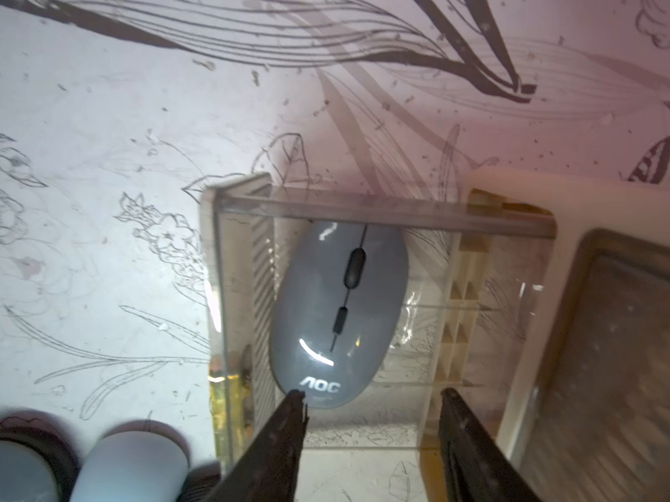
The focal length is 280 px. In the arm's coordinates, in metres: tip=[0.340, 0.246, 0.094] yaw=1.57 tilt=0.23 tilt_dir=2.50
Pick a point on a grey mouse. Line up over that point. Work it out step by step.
Grey mouse: at (343, 286)
Spot straight below the gripper: (360, 329)
Error right in the picture: about -0.008 m
Error up in the picture: about 0.022 m
Picture right, in the arm's axes = (cos(yaw), sin(yaw)) = (cos(1.57), sin(1.57)) = (0.001, 1.000)
Picture up, in the arm's axes = (-sin(yaw), cos(yaw)) = (-1.000, 0.001)
Move = error right * picture right + error up * picture up = -0.008 * (0.001, 1.000) + 0.022 * (-1.000, 0.001) = (-0.022, -0.008) m
Goal = tip + move = (0.340, 0.246) + (-0.022, -0.008) = (0.318, 0.238) m
Length of the move = sqrt((-0.022)^2 + (-0.008)^2) = 0.023 m
Lined up to begin with (within 0.02 m)? 0.023 >= 0.02, so no
